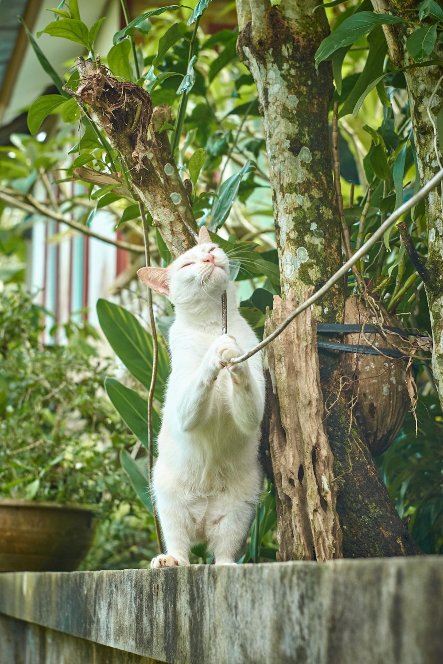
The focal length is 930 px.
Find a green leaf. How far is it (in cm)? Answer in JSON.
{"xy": [133, 345], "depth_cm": 154.0}
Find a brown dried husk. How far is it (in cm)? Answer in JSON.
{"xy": [376, 376], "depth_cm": 126.4}
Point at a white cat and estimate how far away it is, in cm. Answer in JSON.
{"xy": [207, 413], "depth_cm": 123.6}
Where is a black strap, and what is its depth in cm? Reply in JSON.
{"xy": [358, 328], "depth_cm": 127.2}
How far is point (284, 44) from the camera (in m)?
1.330
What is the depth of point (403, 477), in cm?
158.8
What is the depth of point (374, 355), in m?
1.272
